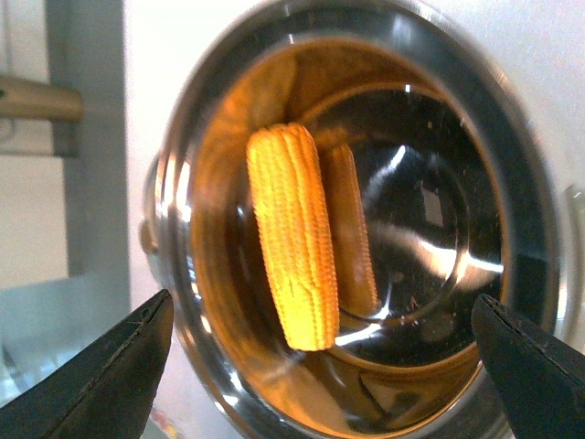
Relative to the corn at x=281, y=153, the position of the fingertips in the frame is lower.
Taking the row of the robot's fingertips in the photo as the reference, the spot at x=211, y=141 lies above it.
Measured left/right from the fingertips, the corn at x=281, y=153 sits 1.6 cm left.
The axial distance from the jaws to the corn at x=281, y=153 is 14.7 cm.
